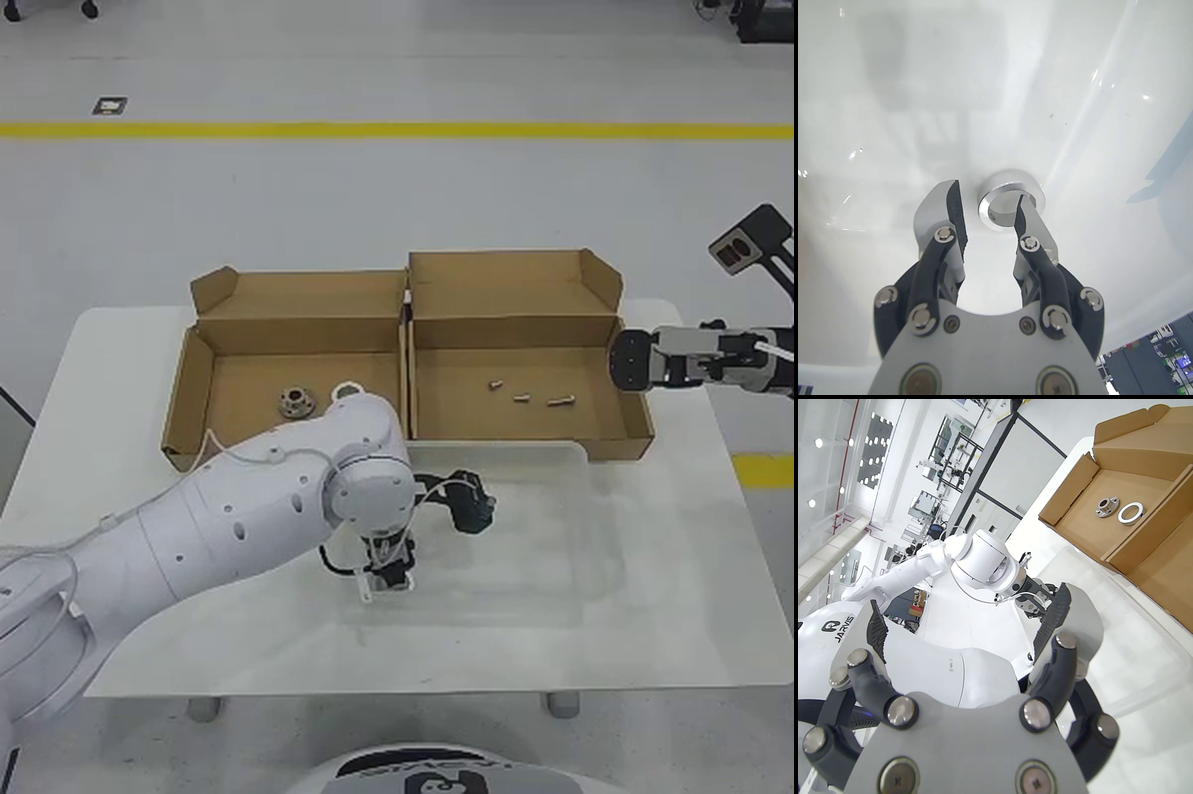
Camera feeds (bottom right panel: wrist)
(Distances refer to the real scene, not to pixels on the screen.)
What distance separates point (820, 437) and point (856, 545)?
2992 mm

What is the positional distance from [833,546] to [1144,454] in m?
6.730

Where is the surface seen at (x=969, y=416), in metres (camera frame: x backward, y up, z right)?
(-4.264, 4.725, -0.653)

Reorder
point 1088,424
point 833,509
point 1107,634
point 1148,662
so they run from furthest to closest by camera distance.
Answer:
point 833,509 > point 1088,424 > point 1107,634 > point 1148,662

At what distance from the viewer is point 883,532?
5.729m

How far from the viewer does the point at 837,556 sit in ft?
15.013

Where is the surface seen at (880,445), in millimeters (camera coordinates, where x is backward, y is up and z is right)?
(-4406, 4341, -3290)

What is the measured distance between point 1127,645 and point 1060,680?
354 mm

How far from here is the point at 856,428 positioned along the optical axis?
392.1 cm

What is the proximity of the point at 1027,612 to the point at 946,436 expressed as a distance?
6152 millimetres

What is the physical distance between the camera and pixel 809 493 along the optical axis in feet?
11.921

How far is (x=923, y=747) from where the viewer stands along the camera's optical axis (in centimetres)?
4.9

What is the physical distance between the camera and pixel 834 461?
3969mm

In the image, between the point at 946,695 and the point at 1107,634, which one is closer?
the point at 1107,634

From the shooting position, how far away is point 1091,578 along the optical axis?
1.478 feet

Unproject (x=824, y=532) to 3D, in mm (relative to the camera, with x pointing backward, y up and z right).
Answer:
(-4656, 1962, -5251)

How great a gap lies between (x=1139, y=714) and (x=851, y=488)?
7.521m

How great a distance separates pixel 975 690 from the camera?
471 mm

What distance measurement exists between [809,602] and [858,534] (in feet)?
8.296

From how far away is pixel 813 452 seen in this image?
324.5 centimetres

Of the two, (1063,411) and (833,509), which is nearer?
(1063,411)

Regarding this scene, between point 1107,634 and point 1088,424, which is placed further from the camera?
point 1088,424

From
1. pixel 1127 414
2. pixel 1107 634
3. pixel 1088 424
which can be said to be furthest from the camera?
pixel 1088 424
